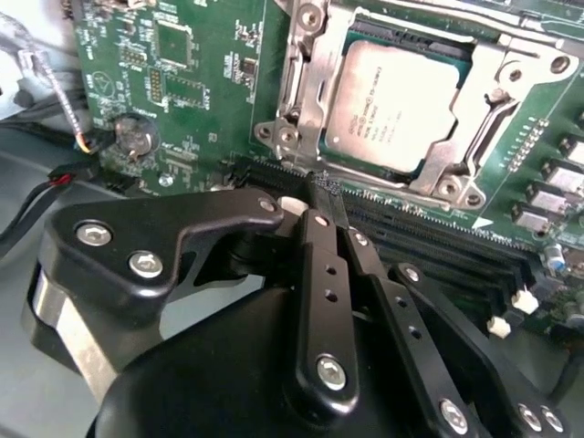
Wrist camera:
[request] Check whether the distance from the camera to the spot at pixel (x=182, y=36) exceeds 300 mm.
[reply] Nope.
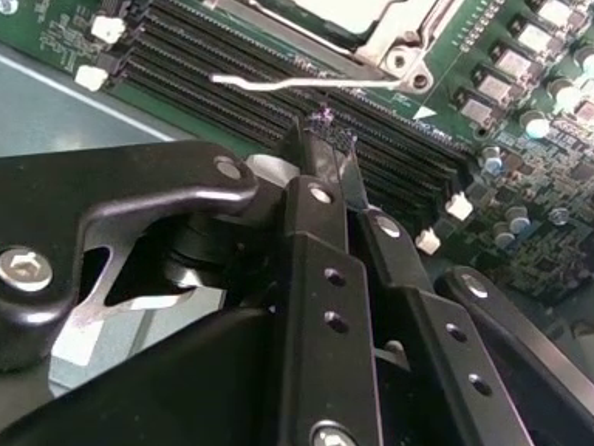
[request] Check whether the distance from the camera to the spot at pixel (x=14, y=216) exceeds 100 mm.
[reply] Nope.
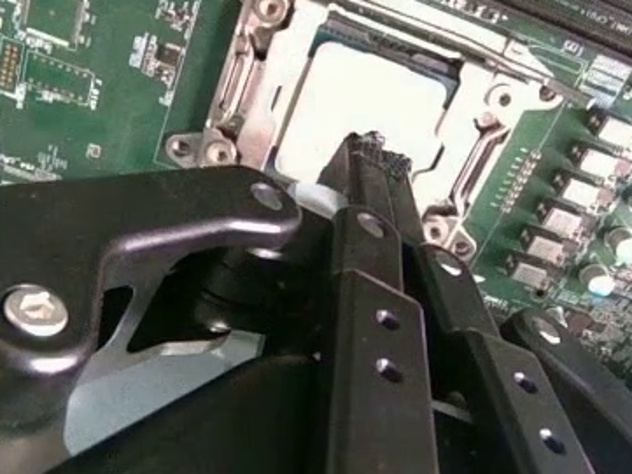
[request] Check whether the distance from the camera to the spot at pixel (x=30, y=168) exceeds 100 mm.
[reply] Yep.
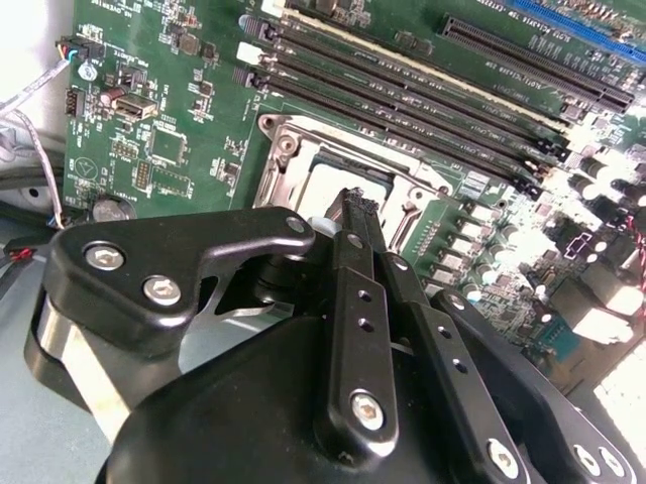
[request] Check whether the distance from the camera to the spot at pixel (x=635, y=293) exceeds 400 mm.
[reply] Nope.
